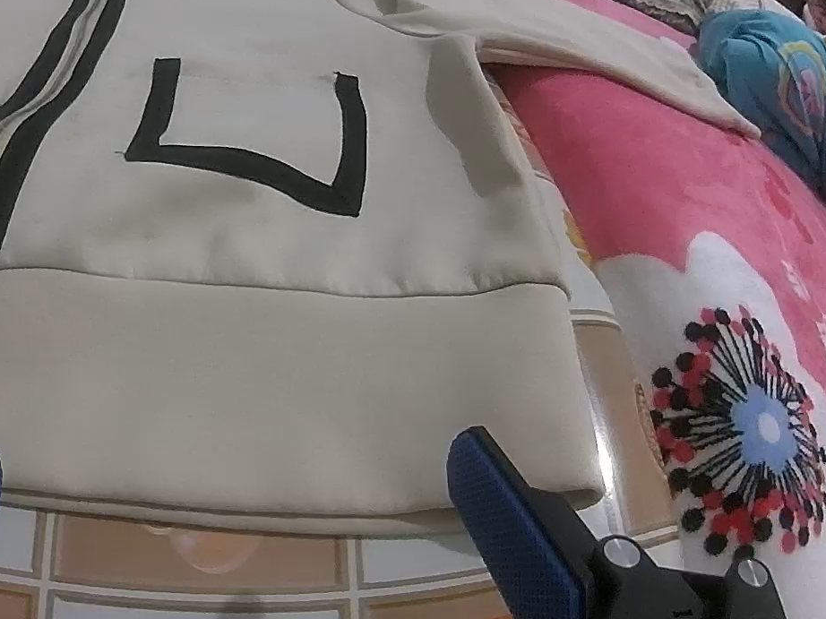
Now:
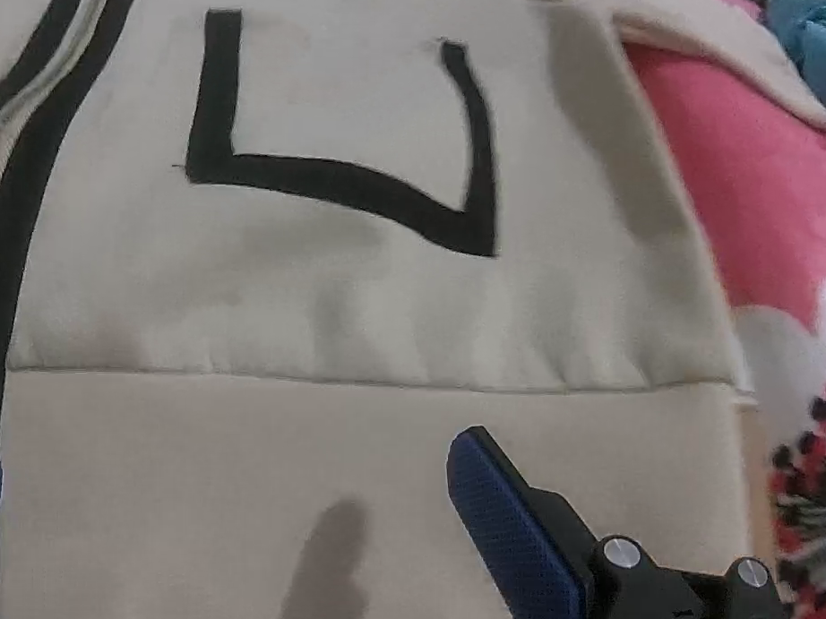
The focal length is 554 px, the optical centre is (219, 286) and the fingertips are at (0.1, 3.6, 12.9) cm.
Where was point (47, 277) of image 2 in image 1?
[27, 215]
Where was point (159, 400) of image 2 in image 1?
[96, 292]
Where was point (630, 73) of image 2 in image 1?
[487, 80]
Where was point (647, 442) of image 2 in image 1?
[481, 333]
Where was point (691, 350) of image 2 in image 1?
[514, 263]
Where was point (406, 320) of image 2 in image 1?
[277, 249]
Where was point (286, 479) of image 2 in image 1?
[180, 345]
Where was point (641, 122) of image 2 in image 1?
[490, 113]
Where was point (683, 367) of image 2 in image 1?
[507, 275]
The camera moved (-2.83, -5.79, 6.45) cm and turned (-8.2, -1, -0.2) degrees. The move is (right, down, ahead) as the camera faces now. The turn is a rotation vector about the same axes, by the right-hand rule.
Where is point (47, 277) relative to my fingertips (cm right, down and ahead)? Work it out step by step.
In image 1: (27, 215)
Lens distortion: small
Corrected for the turn = (27, 215) rotated by (8.2, 1, 0.2) degrees = (33, 132)
Shift in y = 132 - 277 = -145 px
Pixels from centre = 132 - 286 = -154 px
Depth = (focal length × move down - pixels from centre × move ahead) / shift = (554 × (-5.79) - (-154) × 6.45) / (-145) = (-3207.66 - (-993.3)) / (-145) = -2214.36 / (-145) = 15.3 cm
Right of the camera ≈ -4.9 cm
Down from the camera ≈ -0.3 cm
From the fingertips = (right, down, depth) - fingertips = (-4.9, -0.3, 15.3) - (0.1, 3.6, 12.9) = (-5.0, -3.9, 2.4) cm
Between the fingers? no
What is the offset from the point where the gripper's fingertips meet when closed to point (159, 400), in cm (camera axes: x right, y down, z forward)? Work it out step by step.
In image 1: (96, 292)
Lens distortion: small
Corrected for the turn = (96, 292) rotated by (8.2, 1, 0.2) degrees = (105, 212)
Shift in y = 212 - 400 = -188 px
Pixels from centre = 212 - 286 = -74 px
Depth = (focal length × move down - pixels from centre × move ahead) / shift = (554 × (-5.79) - (-74) × 6.45) / (-188) = (-3207.66 - (-477.3)) / (-188) = -2730.36 / (-188) = 14.5 cm
Right of the camera = (x - centre x) × depth / focal length = (159 - 219) × 14.5 / 554 = -1.6 cm
Down from the camera = (y - centre y) × depth / focal length = (400 - 286) × 14.5 / 554 = 3.0 cm
From the fingertips = (right, down, depth) - fingertips = (-1.6, 3.0, 14.5) - (0.1, 3.6, 12.9) = (-1.7, -0.6, 1.6) cm
Between the fingers? no
